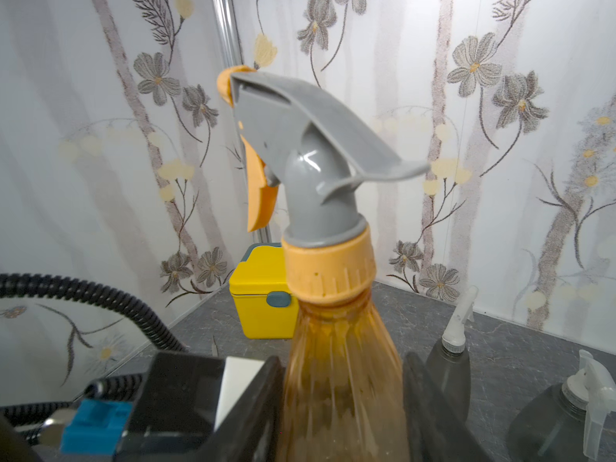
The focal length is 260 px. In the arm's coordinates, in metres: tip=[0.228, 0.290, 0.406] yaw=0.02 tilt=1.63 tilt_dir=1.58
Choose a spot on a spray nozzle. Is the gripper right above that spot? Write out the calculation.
Spray nozzle: at (592, 386)
Spot straight below the gripper: (338, 372)
Error right in the image ≈ 0.263 m
Error up in the image ≈ 0.135 m (as if seen from straight overhead; perspective puts the point's pixel below the landing spot)
Image right, in the arm's axes = (cos(yaw), sin(yaw)) = (cos(0.02), sin(0.02)) = (1.000, 0.020)
Image up, in the arm's axes = (-sin(yaw), cos(yaw)) = (-0.020, 1.000)
Move = error right × image right + error up × image up = 0.263 × (1.000, 0.020) + 0.135 × (-0.020, 1.000) = (0.260, 0.140) m
New position = tip + move = (0.228, 0.290) + (0.260, 0.140) = (0.488, 0.430) m
Distance to move = √(0.260² + 0.140²) = 0.295 m
Lined up (within 0.02 m)? 0.295 ≥ 0.02, so no
